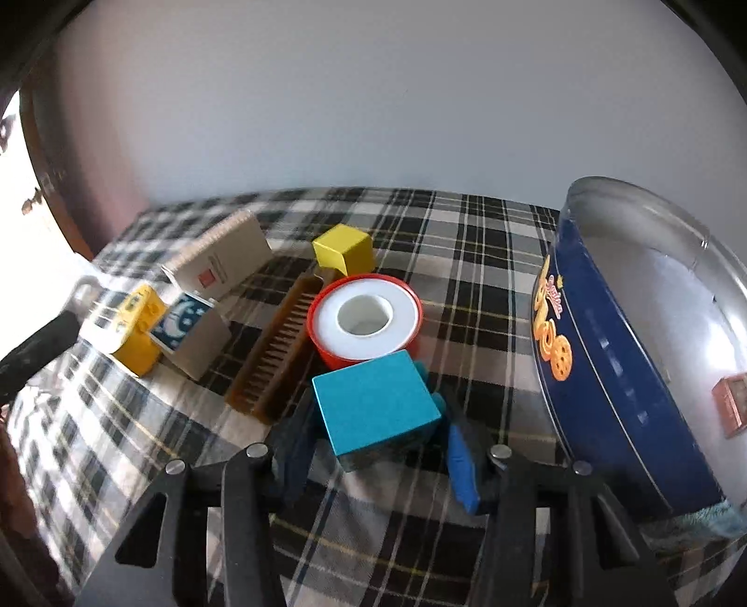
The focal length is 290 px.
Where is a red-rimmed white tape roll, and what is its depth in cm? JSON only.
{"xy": [364, 317], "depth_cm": 15.1}
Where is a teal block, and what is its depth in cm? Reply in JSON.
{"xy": [377, 407], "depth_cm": 9.6}
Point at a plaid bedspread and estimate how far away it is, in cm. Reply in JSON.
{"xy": [382, 534], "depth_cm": 9.6}
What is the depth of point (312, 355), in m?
0.155
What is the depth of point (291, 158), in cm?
28.1
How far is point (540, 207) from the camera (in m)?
0.241
